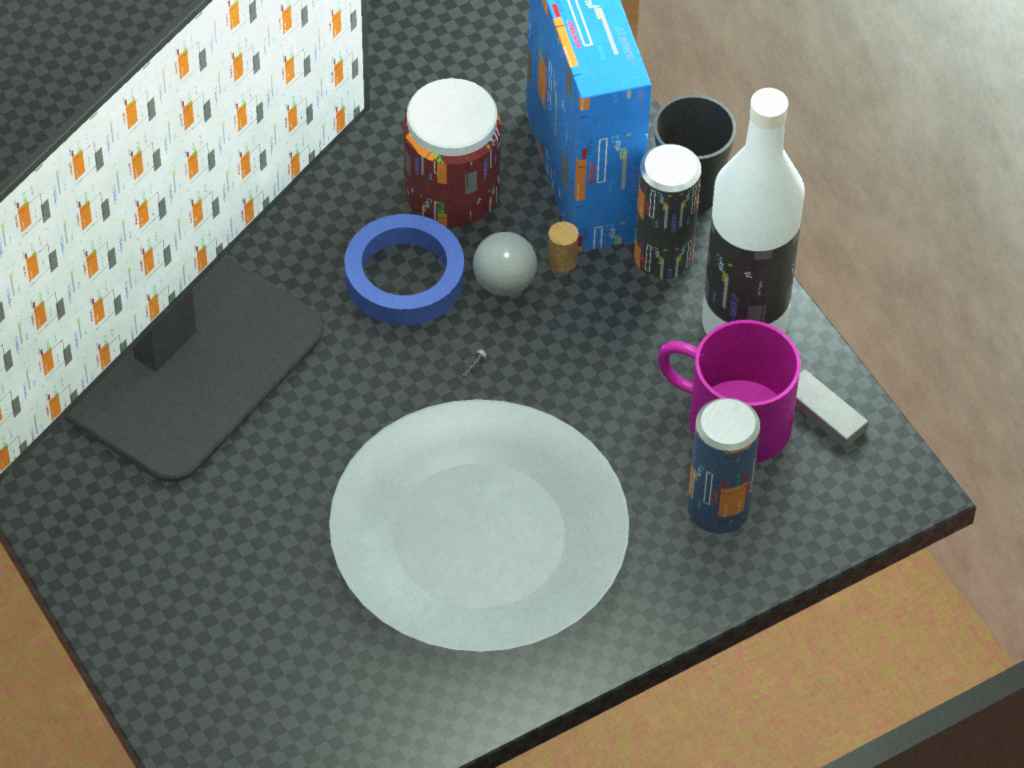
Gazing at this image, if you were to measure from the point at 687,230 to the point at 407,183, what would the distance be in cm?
26.1

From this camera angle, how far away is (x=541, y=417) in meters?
3.06

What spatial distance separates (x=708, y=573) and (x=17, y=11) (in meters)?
0.88

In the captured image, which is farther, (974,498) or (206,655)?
(974,498)

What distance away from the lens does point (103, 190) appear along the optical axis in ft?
9.25

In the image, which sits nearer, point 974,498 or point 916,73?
point 916,73

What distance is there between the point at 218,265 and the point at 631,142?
389 millimetres

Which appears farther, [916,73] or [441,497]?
[916,73]

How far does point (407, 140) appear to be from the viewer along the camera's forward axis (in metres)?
3.14

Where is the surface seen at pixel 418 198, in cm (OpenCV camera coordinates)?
(-8.4, -16.6, 318.5)

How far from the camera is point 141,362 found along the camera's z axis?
310.3cm

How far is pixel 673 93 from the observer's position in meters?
4.05

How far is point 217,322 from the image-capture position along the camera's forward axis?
312.9 cm

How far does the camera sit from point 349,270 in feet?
10.32

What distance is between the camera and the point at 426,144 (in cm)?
311.9

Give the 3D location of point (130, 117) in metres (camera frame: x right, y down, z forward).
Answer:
(-0.300, -0.210, 2.796)

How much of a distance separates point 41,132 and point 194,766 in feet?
2.24
